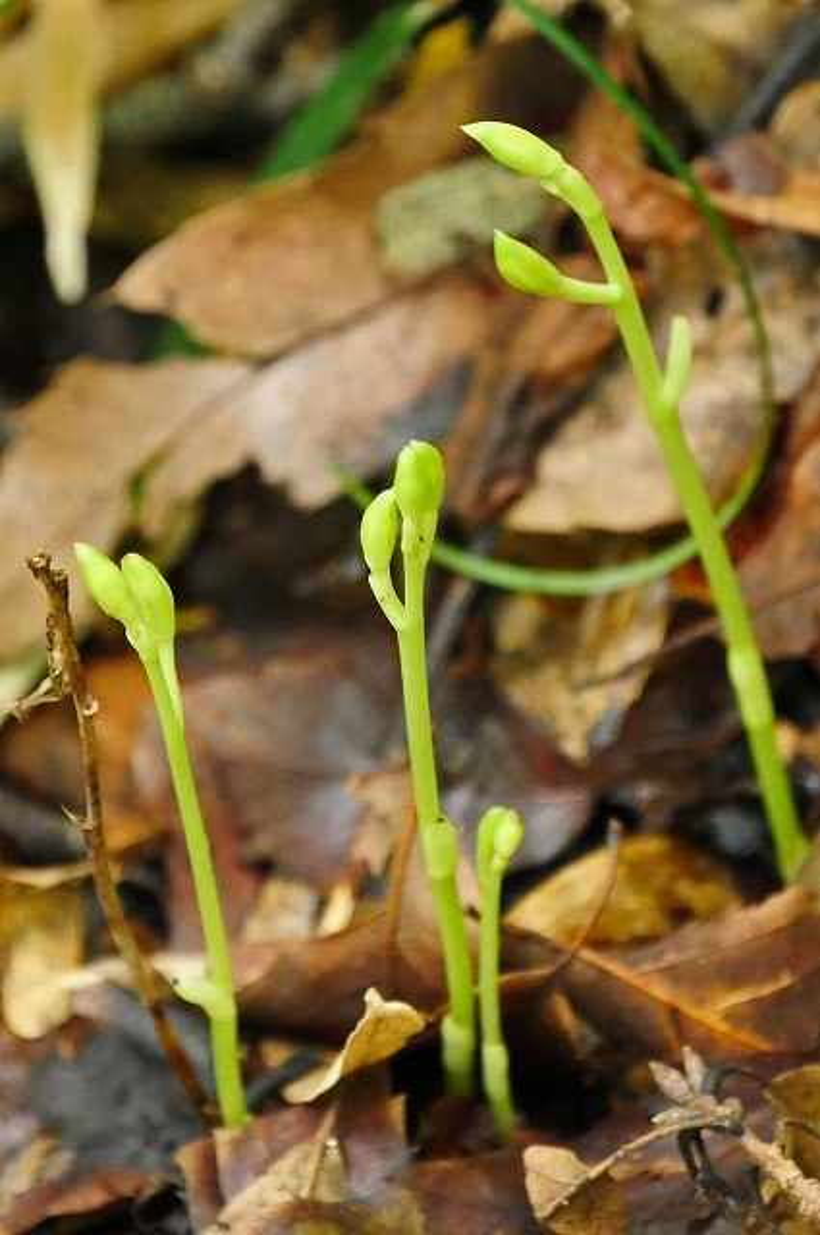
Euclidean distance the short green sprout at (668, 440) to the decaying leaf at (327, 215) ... 11.7cm
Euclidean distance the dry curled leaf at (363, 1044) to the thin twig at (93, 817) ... 3.8cm
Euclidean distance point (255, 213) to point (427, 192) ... 2.6cm
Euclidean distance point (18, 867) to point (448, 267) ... 10.8cm
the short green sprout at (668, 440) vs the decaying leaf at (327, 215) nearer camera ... the short green sprout
